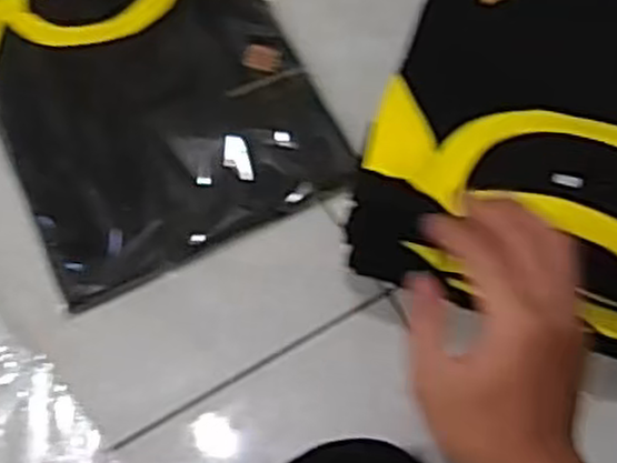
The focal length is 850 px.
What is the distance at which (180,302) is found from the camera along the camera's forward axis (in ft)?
2.275

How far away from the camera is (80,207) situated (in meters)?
0.714

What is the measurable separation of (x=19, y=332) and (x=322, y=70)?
13.81 inches

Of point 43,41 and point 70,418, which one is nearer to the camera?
point 70,418

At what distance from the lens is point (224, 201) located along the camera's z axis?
0.730 metres

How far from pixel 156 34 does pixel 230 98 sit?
95 millimetres

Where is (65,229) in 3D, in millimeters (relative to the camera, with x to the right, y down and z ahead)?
(-206, -2, 704)

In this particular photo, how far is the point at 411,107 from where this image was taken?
0.589m

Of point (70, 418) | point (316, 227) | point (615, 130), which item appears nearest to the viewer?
point (615, 130)

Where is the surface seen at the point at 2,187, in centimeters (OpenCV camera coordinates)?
(-26.7, -3.9, 72.5)

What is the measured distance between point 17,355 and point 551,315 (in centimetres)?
42.9

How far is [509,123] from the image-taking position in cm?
56.5

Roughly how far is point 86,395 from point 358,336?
0.220 metres

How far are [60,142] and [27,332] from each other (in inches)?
6.93

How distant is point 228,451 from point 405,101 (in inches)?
11.41

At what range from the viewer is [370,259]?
2.245 ft

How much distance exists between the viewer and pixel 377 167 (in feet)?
1.893

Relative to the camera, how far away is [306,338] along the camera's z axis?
0.679m

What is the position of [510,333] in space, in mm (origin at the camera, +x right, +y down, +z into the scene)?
(97, 50, 422)

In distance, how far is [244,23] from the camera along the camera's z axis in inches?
31.32

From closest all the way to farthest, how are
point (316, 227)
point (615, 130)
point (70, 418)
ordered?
point (615, 130), point (70, 418), point (316, 227)

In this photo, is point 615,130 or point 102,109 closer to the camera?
point 615,130
